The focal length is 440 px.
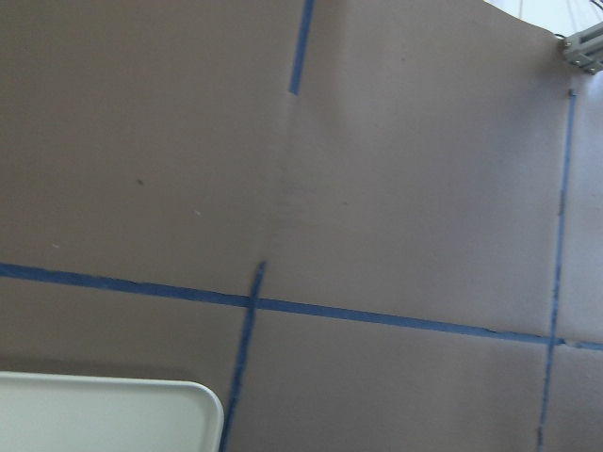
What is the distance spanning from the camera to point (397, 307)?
1.519 feet

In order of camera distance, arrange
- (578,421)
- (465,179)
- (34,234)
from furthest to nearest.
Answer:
(578,421)
(465,179)
(34,234)

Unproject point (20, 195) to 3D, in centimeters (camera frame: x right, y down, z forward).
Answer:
(-21.3, -2.5, 33.0)

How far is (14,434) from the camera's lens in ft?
1.04

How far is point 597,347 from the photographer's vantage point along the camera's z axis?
23.28 inches

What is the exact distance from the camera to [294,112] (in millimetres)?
428

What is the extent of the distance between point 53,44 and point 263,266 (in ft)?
0.82

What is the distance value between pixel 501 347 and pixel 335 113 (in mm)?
336

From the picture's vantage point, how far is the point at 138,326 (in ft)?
1.18

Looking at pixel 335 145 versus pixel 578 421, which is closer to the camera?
pixel 335 145

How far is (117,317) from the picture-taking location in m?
0.35

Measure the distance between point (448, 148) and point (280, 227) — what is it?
0.23 m

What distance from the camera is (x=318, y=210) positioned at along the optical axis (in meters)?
0.43

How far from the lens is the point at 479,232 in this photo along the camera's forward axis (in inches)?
20.29

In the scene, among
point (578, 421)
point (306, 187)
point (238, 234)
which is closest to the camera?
point (238, 234)

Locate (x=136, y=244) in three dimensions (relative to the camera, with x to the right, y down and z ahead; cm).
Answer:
(-13.7, 1.3, 36.2)

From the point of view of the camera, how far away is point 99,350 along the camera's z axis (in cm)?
34.5

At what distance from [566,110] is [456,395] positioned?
40.6 cm

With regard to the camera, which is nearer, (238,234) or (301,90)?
(238,234)

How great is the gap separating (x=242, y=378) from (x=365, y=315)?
137mm

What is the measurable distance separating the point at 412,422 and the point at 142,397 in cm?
27.6

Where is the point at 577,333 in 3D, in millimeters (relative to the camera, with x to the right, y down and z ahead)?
(363, 139, 575)

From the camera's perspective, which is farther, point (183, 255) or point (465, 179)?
point (465, 179)
